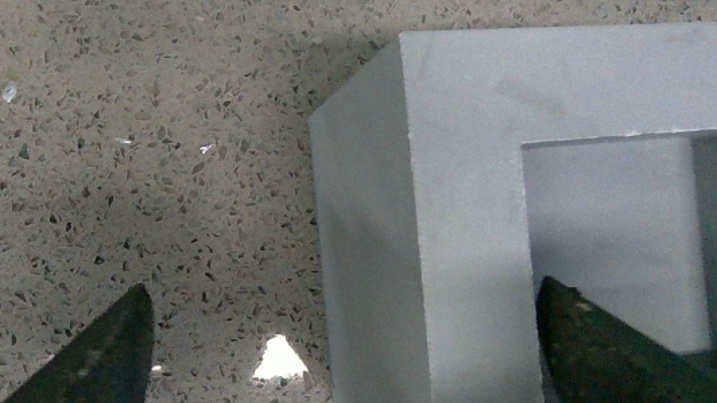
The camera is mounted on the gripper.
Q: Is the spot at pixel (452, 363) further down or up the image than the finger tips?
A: Down
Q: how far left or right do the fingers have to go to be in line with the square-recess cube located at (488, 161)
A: Right 2.4 cm
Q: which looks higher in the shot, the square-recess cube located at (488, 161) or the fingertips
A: The square-recess cube located at (488, 161)
